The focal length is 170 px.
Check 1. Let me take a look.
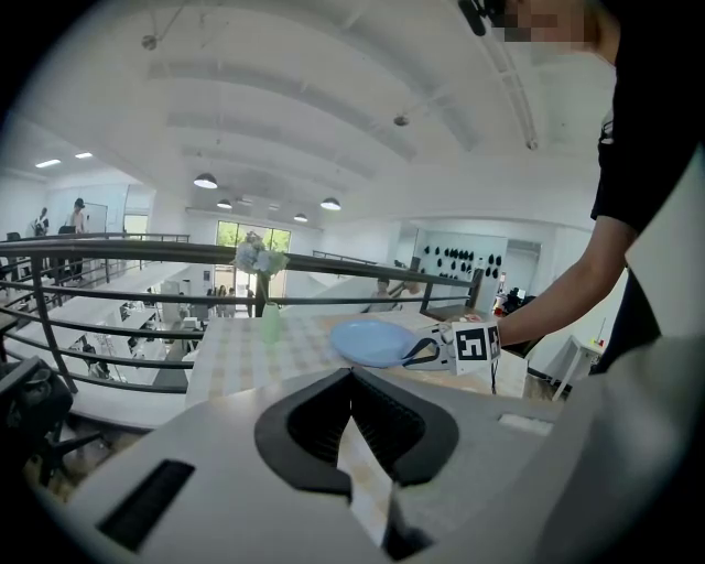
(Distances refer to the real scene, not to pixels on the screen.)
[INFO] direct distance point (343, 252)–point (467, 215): 3.73 m
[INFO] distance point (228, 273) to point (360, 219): 4.58 m
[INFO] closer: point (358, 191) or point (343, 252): point (358, 191)
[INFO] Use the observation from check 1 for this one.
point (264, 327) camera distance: 0.46 m
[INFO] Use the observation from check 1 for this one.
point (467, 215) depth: 2.59 m
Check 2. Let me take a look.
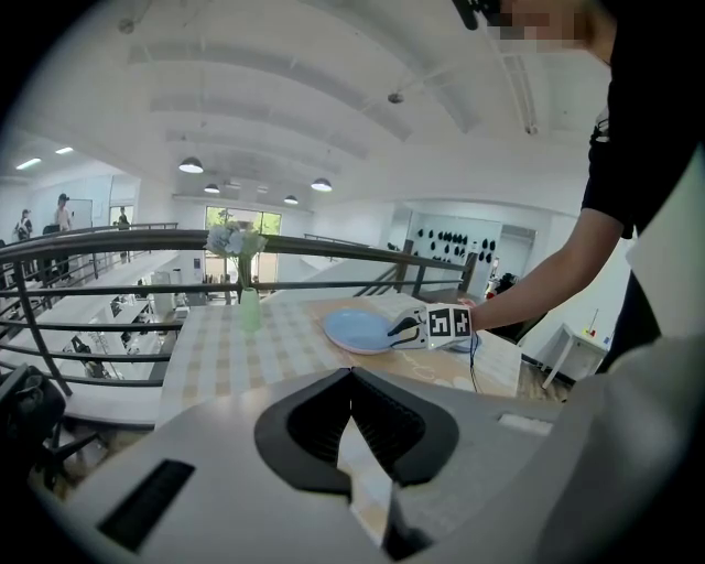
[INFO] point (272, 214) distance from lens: 5.27 m
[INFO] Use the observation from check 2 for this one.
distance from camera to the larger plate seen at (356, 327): 0.57 m
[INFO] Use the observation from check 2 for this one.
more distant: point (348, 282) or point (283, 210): point (283, 210)
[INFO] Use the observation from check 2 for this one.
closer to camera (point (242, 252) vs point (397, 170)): point (242, 252)
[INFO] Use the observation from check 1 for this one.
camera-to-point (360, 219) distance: 4.80 m
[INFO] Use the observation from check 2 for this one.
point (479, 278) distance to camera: 3.64 m
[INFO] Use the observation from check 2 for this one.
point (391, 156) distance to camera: 3.36 m
